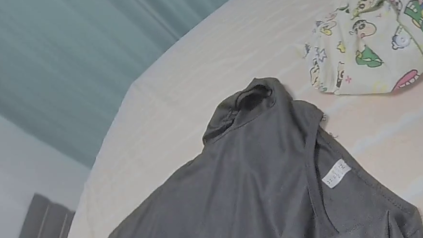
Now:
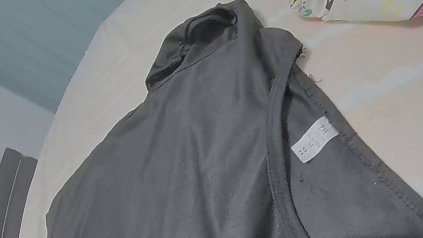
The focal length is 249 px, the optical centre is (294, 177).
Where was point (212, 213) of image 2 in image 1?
[272, 225]
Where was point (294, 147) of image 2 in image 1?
[324, 179]
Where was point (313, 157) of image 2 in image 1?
[336, 184]
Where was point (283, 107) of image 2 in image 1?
[315, 154]
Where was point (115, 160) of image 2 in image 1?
[178, 198]
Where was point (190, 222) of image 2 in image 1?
[255, 234]
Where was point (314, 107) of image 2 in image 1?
[334, 153]
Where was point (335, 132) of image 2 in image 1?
[349, 168]
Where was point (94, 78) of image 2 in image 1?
[136, 133]
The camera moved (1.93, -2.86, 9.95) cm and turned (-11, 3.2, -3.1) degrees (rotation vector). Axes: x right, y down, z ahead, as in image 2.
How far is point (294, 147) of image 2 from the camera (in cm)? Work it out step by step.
Same point in image 1: (324, 179)
Lens distortion: small
With the camera's turn undone = (324, 179) rotated by (11, -3.2, 3.1) degrees = (311, 132)
Disparity in x = 311 - 294 = 17 px
Pixels from centre = 311 - 294 = 17 px
Depth = (focal length · move right - pixels from centre · move ahead) / disparity = (249 · 1.93 - 17 · 9.95) / 17 = (480.57 - 169.15) / 17 = 311.42 / 17 = 18.3 cm
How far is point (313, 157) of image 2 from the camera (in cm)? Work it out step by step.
Same point in image 1: (336, 184)
Lens distortion: small
With the camera's turn undone = (336, 184) rotated by (11, -3.2, 3.1) degrees = (323, 138)
Disparity in y = 138 - 157 = -19 px
Pixels from centre = 138 - 177 = -39 px
Depth = (focal length · move down - pixels from centre · move ahead) / disparity = (249 · (-2.86) - (-39) · 9.95) / (-19) = (-712.14 - (-388.05)) / (-19) = -324.09 / (-19) = 17.1 cm
